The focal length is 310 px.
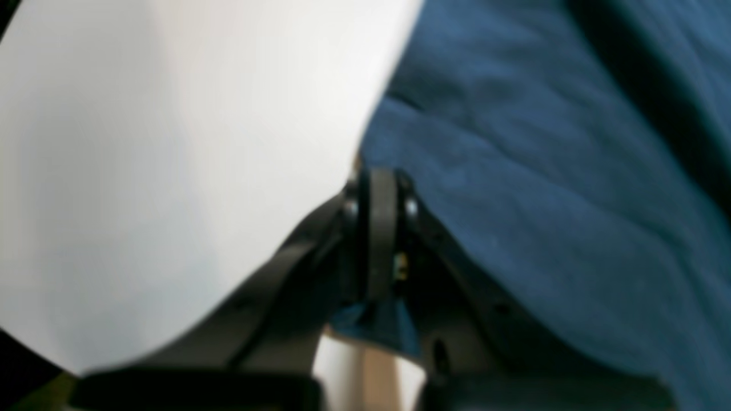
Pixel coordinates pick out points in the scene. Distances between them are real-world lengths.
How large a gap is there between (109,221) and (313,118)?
0.088m

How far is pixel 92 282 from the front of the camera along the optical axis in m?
0.117

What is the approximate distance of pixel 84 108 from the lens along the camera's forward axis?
0.120 m

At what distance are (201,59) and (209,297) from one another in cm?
9.3

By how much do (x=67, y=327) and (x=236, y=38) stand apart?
0.129m

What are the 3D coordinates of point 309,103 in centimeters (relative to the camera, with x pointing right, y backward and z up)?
(-2.4, -12.2, 4.2)

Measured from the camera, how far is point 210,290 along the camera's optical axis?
11.8 cm

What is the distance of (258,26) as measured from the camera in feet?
0.402

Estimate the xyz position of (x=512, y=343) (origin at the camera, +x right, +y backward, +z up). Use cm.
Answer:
(2.5, -5.5, -2.4)

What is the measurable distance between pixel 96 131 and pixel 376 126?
109mm

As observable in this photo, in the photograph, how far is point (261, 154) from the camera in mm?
121

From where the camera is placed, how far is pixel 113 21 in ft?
0.399

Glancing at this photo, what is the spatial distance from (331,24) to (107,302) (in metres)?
0.139

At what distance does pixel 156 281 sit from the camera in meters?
0.118

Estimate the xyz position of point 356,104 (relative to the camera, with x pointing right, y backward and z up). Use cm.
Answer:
(-0.6, -12.2, 4.1)

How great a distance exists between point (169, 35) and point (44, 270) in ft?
0.338

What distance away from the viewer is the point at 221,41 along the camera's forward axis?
0.122 m

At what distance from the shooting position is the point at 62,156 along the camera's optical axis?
0.119m
